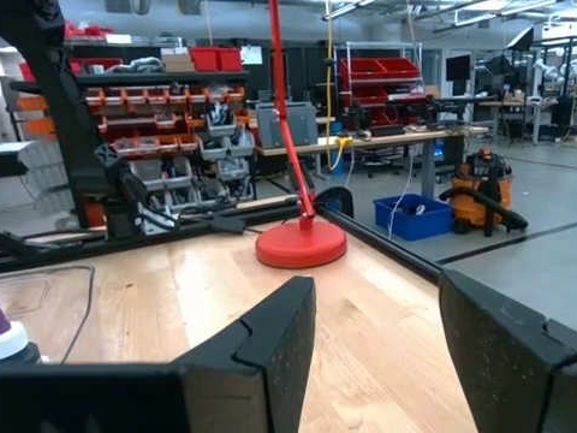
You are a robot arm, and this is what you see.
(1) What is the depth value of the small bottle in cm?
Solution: 26
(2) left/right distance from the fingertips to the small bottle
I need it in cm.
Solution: left by 24
